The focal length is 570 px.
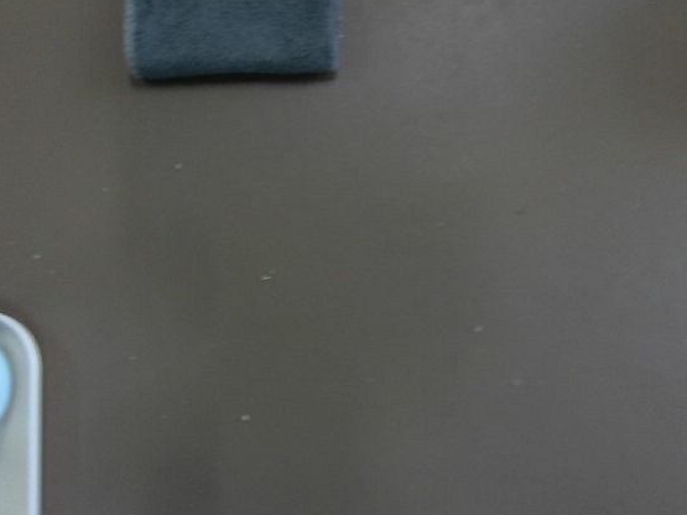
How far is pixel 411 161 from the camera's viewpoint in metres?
0.328

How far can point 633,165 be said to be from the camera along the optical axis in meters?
0.320

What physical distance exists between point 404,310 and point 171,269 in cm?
13.5

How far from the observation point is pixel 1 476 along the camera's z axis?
1.043ft

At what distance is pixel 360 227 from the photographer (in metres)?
0.325

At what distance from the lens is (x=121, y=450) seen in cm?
31.8

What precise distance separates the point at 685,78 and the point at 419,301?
0.652 ft

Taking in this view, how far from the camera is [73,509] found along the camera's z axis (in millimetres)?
315

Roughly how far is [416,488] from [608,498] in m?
0.101

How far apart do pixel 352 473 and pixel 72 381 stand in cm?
16.5

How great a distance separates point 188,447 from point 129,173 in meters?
0.160

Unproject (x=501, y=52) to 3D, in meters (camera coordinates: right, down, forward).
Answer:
(0.092, -0.119, 0.333)

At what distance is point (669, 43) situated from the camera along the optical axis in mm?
327

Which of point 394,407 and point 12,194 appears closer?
point 394,407

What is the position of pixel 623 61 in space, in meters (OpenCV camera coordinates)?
(0.161, -0.113, 0.328)

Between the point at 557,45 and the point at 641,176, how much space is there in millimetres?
90

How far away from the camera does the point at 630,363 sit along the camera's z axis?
30.7 cm

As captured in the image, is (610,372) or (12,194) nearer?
(610,372)

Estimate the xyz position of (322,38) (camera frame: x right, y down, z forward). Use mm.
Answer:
(-12, -125, 329)

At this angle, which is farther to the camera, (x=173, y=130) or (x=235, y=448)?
(x=173, y=130)

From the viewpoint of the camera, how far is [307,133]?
0.334 meters
